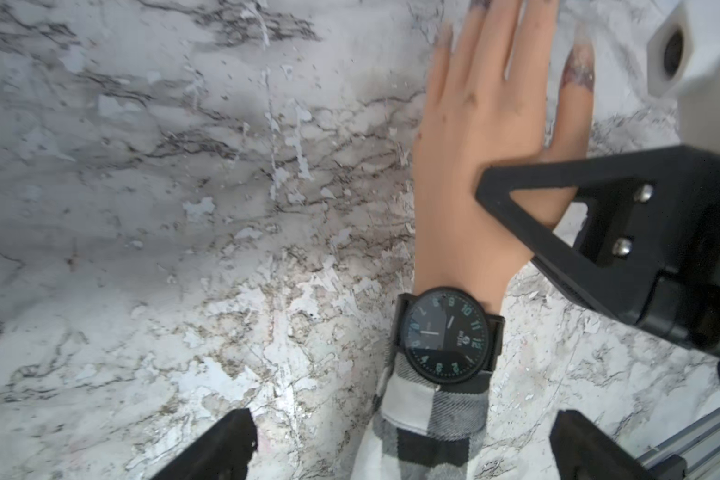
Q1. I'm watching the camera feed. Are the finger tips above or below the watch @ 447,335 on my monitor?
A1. Below.

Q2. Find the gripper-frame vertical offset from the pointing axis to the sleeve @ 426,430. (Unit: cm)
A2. down 4.9

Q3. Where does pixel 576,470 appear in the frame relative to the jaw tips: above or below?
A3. Below.

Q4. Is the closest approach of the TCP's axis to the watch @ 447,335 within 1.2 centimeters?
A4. No.

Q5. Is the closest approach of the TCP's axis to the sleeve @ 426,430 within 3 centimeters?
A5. No.

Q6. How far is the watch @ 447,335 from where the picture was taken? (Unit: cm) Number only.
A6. 14.3

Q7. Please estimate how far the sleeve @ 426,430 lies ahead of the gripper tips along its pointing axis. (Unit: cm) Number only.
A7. 3.1

